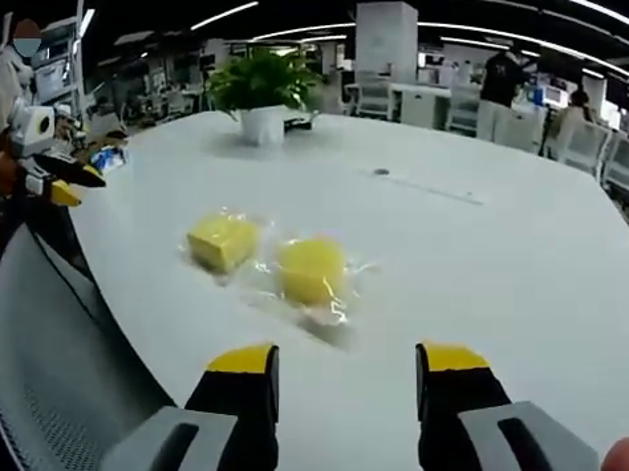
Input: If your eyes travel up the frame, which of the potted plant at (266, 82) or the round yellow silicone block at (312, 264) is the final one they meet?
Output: the potted plant
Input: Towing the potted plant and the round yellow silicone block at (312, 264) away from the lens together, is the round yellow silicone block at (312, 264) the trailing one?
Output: yes
